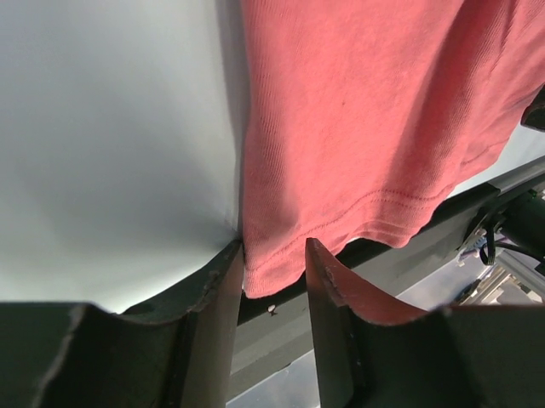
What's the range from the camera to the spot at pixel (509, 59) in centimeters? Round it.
17

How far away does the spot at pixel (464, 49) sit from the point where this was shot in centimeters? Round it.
13

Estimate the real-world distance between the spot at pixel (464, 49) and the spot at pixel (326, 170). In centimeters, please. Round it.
7

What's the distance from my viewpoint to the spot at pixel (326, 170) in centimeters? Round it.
14

